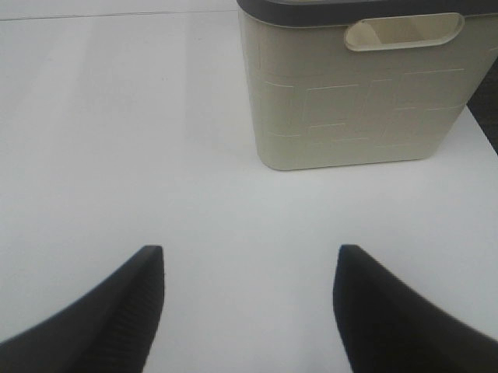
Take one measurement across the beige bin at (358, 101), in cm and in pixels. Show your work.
Physical size: about 21.9 cm
Opposite edges: (248, 85), (478, 85)
Size in the image = 478 - 248 = 230 px
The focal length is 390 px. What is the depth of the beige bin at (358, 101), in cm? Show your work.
Depth = focal length * physical size / size in the image = 390 * 21.9 / 230 = 37.1 cm
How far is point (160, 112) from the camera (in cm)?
53.4
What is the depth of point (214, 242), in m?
0.410
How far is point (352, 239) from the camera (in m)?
0.410
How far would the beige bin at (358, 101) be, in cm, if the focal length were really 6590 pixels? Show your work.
Depth = focal length * physical size / size in the image = 6590 * 21.9 / 230 = 627.5 cm
